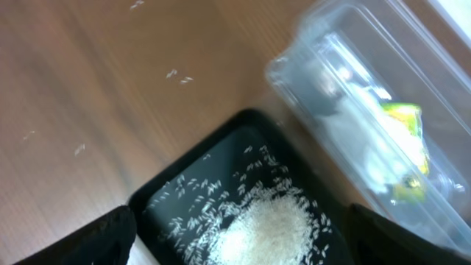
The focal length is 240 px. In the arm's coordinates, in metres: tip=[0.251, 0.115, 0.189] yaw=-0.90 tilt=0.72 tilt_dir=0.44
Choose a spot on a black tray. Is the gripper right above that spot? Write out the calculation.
Black tray: pixel (219, 159)
Spot straight below the gripper: (203, 200)
Offset right in the picture ≈ 0.018 m
Offset up in the picture ≈ 0.050 m
Picture right, in the arm's axes = (cos(yaw), sin(yaw)) = (cos(-0.90), sin(-0.90)) = (0.622, -0.783)
Picture up, in the arm's axes = (-sin(yaw), cos(yaw)) = (0.783, 0.622)
Move = offset right * picture right + offset up * picture up = 0.018 * (0.622, -0.783) + 0.050 * (0.783, 0.622) = (0.050, 0.017) m
New position = tip + move = (0.251, 0.115) + (0.050, 0.017) = (0.301, 0.132) m
Length of the move = sqrt(0.050^2 + 0.017^2) = 0.053 m
Lined up (within 0.02 m)? 0.053 >= 0.02, so no
